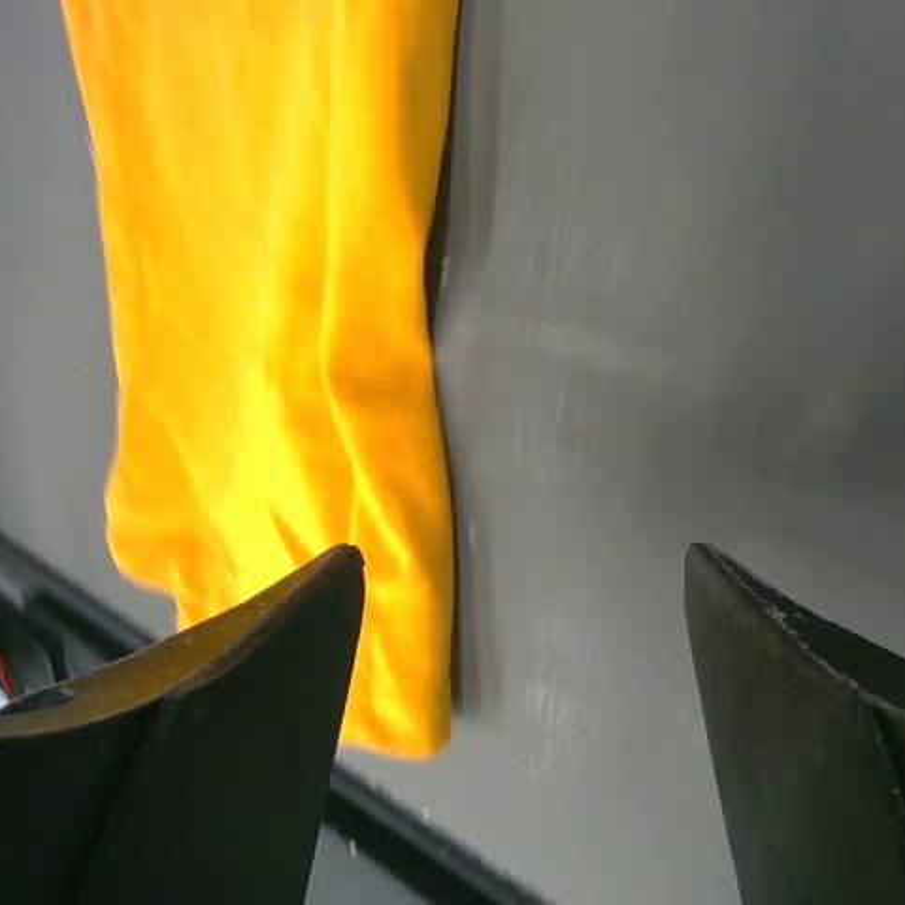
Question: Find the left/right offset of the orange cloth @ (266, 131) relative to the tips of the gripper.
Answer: left 0.070 m

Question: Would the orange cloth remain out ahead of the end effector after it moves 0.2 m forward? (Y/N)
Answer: N

